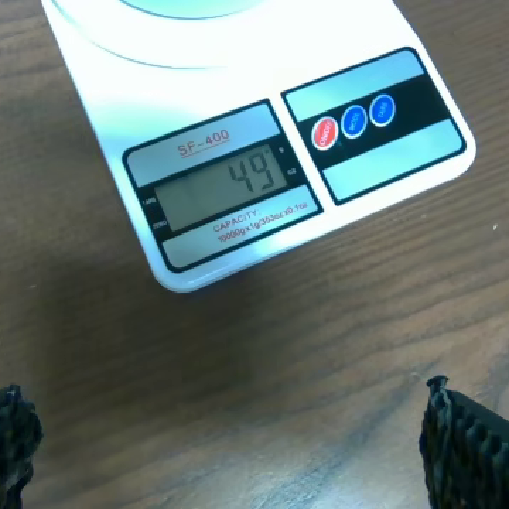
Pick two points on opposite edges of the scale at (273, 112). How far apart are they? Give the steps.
True span ≈ 15.2 cm
Edges: (102, 152), (407, 24)
Apparent span = √((407 − 102)² + (152 − 24)²) = 331 px
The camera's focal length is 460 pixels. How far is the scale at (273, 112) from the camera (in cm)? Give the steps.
Distance = focal length × true span / apparent span = 460 × 15.2 / 331 = 21.1 cm
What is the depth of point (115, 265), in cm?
19.6
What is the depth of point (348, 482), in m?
0.174
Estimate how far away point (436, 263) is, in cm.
20.1
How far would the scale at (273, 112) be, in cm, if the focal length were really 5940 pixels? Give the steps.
Distance = focal length × true span / apparent span = 5940 × 15.2 / 331 = 272.8 cm
